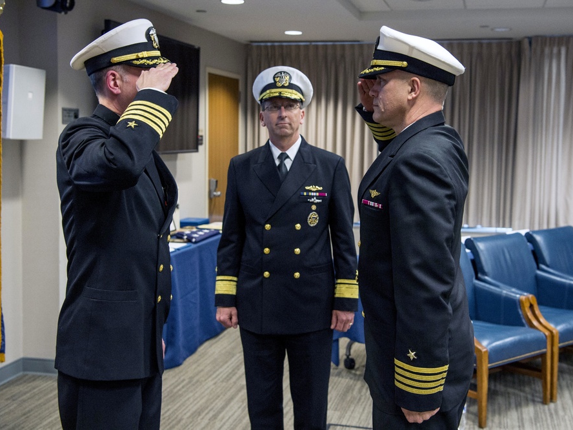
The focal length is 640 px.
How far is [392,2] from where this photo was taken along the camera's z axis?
500 cm

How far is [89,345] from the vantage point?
1648 millimetres

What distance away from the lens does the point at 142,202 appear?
67.8 inches

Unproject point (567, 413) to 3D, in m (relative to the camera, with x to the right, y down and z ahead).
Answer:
(1.59, 1.12, 3.63)

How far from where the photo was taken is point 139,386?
1722mm

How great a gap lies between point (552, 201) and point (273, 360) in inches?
186

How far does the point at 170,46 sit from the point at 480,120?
10.8 feet

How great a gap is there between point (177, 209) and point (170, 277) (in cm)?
352

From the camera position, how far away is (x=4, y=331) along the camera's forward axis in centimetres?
324

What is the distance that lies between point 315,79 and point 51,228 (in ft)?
12.2

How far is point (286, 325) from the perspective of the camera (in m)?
2.32

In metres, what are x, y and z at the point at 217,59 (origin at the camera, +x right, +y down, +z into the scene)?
(-0.67, -1.51, 6.15)

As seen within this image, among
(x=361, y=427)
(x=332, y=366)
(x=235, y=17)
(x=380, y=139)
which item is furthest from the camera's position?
(x=235, y=17)

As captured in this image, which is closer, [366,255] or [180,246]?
[366,255]

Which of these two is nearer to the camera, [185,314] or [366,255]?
[366,255]

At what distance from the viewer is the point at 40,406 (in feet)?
11.7

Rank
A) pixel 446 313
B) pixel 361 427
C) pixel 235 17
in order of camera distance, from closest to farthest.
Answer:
pixel 446 313
pixel 361 427
pixel 235 17

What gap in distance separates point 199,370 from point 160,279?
262 cm

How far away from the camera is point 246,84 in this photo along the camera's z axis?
6.86 metres

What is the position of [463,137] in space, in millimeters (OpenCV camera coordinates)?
(1805, -786, 6507)

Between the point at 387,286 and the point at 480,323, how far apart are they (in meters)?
2.54

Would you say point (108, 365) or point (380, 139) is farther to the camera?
point (380, 139)

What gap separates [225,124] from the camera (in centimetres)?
648
